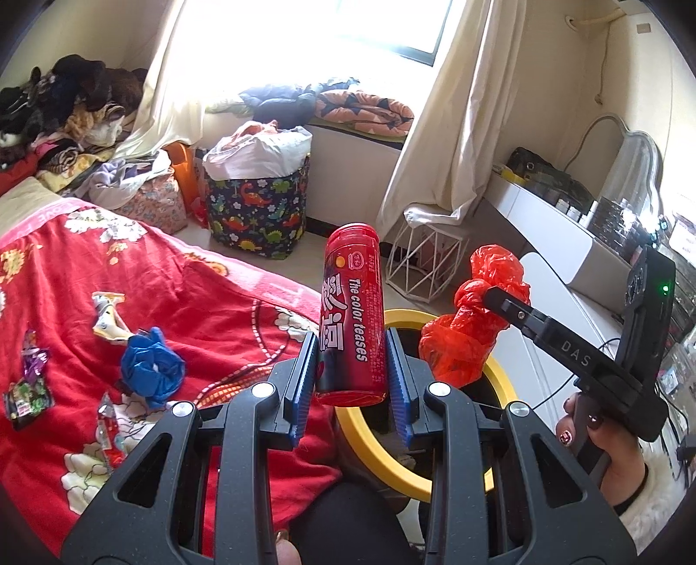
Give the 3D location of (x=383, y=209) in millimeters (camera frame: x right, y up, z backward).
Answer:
(175, 329, -1281)

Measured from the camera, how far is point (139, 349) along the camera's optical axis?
19.2 cm

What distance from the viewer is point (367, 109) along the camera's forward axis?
1.224 m

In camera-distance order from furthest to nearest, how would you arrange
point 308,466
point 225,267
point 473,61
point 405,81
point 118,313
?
1. point 405,81
2. point 473,61
3. point 225,267
4. point 118,313
5. point 308,466

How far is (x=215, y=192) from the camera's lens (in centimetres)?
109.3

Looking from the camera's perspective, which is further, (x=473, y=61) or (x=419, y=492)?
(x=473, y=61)

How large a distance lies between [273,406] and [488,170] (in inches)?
53.34

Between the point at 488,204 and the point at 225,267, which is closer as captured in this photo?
the point at 225,267

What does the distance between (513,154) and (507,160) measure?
0.047 meters

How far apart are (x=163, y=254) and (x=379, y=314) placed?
0.383 meters

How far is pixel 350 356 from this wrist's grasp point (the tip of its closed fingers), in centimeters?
3.2

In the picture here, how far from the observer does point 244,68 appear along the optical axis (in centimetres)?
139.8

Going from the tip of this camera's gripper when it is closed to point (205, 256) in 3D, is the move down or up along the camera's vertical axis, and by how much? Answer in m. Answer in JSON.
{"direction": "up", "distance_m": 0.070}

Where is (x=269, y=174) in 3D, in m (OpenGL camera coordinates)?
(-0.325, 0.426, -1.032)

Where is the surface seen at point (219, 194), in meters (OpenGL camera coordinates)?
(-0.587, 0.376, -1.091)

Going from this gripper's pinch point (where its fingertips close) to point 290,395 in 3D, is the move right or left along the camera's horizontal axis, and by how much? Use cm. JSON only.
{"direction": "left", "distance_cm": 1.8}

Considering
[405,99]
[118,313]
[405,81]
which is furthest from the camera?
[405,81]

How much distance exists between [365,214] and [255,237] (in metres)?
0.640

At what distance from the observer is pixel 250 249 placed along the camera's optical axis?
1.252 m

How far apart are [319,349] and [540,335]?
127mm

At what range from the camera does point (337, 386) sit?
0.309 ft

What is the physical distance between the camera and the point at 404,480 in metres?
0.174

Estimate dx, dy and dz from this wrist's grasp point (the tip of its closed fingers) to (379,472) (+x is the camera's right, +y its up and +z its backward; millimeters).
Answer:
(27, -134, -54)

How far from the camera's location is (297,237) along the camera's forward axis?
1378 millimetres

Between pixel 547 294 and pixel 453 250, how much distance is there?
70.8 centimetres

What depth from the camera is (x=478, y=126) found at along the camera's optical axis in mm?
942

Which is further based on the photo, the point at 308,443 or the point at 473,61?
the point at 473,61
